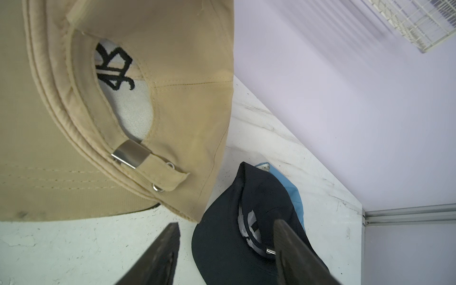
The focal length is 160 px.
**Fingertips: closer than 2 inches to the silver metal buckle? Reply YES or NO.**
NO.

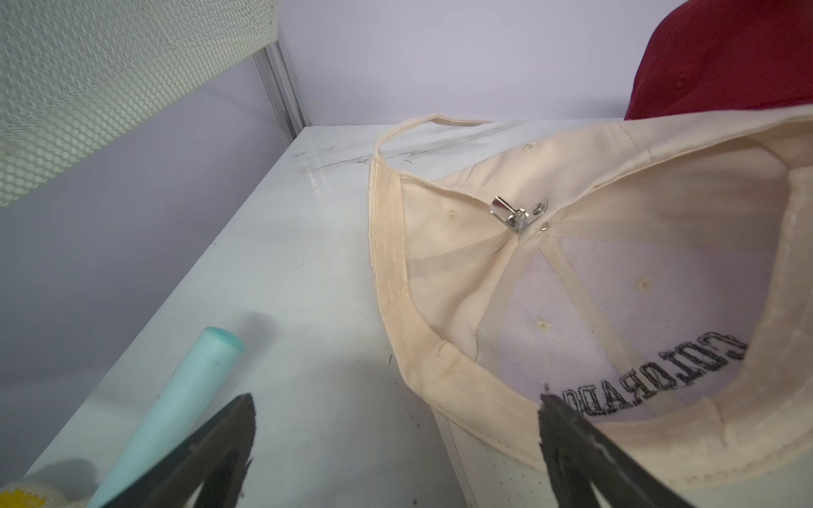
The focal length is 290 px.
**Fingertips: closer than 3 inches to the teal handle at <176, 396>? Reply YES or NO.**
NO.

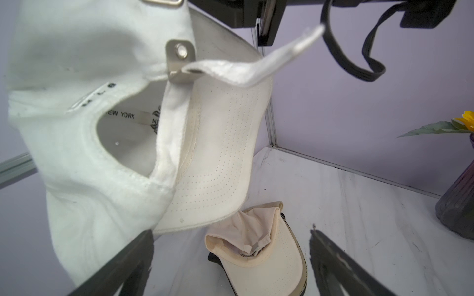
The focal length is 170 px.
**Fingertips: closer than 6.7 inches to the beige cap at <256, 246>? Reply YES or NO.**
NO.

